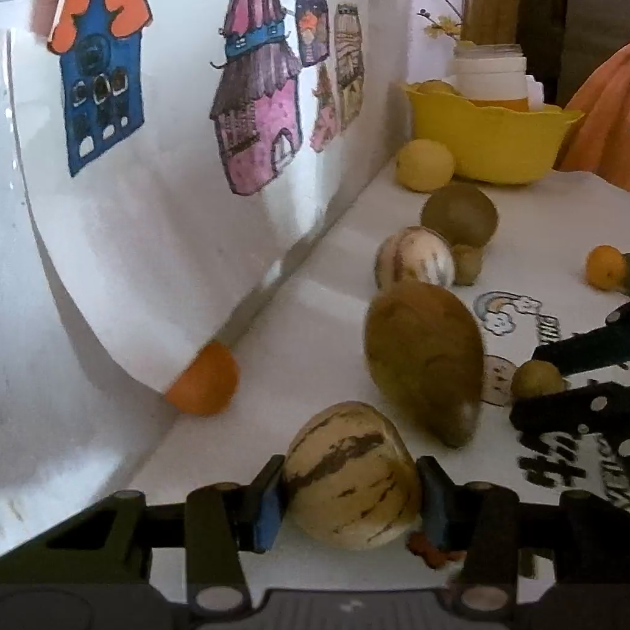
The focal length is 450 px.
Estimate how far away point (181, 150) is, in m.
0.154
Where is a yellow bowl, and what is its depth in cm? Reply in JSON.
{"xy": [495, 145], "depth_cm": 41.9}
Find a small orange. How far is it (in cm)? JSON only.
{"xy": [203, 390], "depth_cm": 18.2}
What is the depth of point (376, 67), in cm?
37.2
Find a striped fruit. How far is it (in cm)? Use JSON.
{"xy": [349, 470], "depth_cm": 12.4}
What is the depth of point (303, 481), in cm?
12.8
